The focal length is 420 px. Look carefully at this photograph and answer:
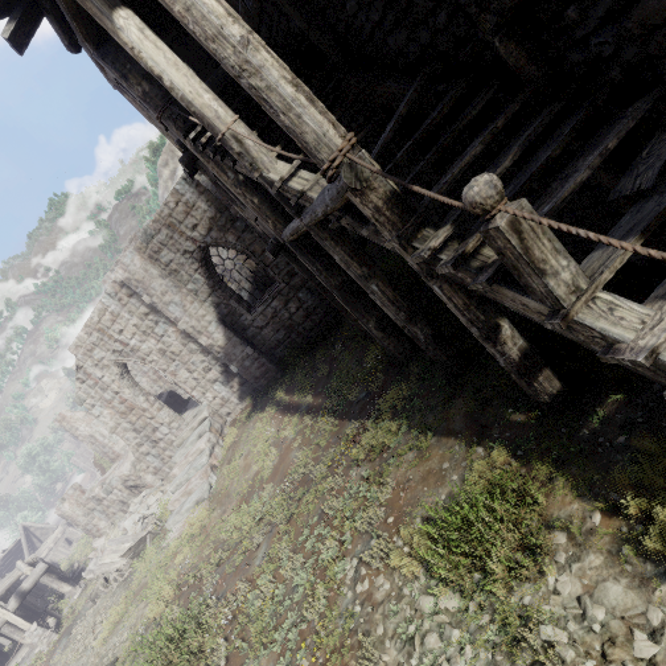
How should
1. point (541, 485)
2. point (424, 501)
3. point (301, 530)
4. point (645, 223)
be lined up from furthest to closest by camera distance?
point (301, 530)
point (424, 501)
point (541, 485)
point (645, 223)

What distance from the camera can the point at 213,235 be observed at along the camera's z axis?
15252 millimetres

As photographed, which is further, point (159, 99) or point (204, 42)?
point (159, 99)

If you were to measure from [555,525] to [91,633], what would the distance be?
54.8 feet

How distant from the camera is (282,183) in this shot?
5.99 metres

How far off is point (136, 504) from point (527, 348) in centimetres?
2083

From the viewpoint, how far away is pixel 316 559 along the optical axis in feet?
22.8

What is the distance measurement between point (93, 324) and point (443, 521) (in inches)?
650

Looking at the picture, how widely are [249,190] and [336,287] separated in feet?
8.71

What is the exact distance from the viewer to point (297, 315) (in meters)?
16.3

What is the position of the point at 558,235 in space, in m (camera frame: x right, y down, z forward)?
(3.31, -1.42, 6.59)

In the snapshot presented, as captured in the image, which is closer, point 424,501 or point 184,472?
point 424,501

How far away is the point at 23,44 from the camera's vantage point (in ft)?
23.1

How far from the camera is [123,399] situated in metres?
18.4

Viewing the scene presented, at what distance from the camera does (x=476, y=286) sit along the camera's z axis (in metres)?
3.93

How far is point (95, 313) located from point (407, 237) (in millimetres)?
16161

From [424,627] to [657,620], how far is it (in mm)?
2205

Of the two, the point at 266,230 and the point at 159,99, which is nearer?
the point at 159,99

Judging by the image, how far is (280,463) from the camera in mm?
12586

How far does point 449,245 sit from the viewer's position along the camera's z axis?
4.34 metres

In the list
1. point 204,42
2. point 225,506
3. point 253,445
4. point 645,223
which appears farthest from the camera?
point 253,445

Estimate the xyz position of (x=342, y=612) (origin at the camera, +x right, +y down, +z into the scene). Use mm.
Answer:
(116, 3707, 5455)

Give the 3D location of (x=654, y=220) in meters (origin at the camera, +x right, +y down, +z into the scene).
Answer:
(2.43, -0.85, 3.43)
